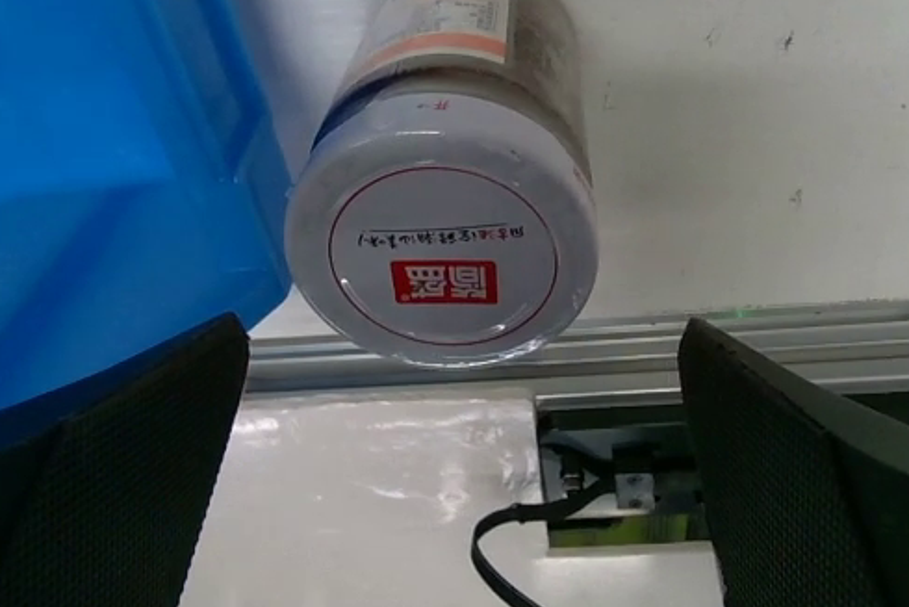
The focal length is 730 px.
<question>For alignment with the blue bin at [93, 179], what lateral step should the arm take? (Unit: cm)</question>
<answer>left: 12.9 cm</answer>
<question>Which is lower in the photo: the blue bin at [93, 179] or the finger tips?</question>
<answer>the finger tips</answer>
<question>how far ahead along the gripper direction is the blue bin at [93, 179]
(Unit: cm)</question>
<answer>9.2 cm</answer>
